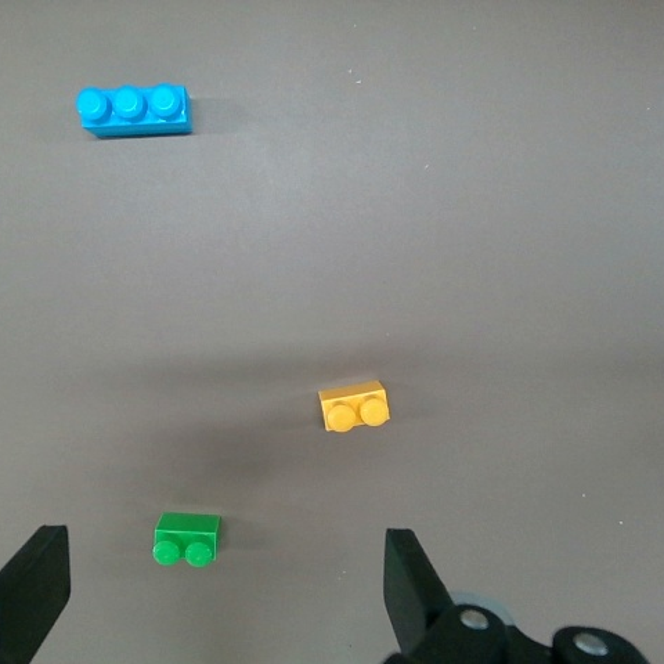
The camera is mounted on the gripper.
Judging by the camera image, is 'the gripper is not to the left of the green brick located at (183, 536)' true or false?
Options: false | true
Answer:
true
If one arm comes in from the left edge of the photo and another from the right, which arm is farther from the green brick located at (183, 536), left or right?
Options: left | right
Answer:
right
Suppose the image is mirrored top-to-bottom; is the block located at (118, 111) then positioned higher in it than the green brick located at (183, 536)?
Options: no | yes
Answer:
no
